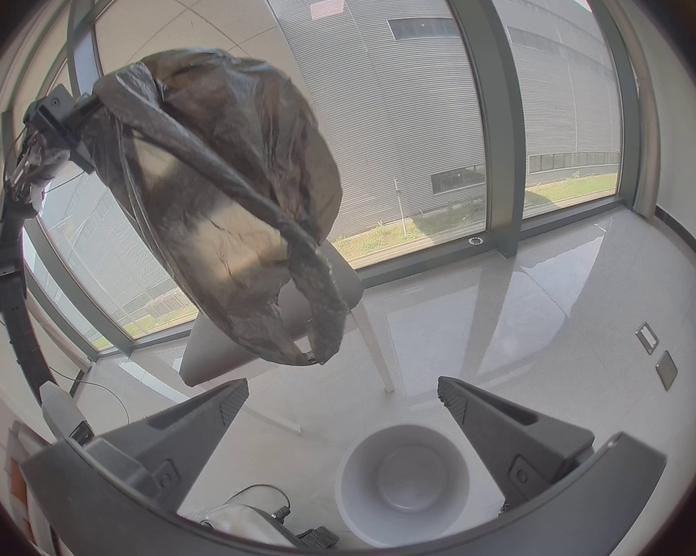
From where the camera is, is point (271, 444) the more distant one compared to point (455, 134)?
no

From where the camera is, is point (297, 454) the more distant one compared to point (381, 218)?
no

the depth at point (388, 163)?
27.4 inches

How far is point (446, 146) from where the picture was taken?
25.8 inches

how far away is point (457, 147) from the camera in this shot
25.8 inches

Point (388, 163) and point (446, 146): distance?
9.9 inches

